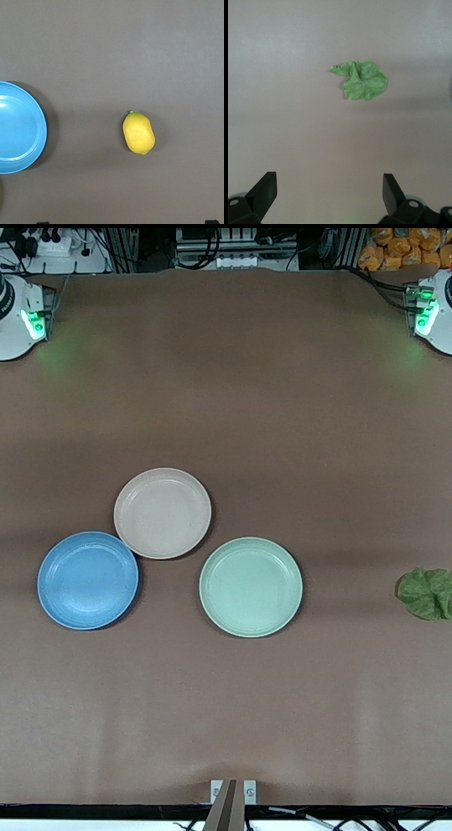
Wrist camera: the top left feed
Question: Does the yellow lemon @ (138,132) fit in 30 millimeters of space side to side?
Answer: no

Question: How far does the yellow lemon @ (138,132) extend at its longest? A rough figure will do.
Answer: 9 centimeters

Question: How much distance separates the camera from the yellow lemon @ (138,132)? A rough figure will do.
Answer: 51 centimeters

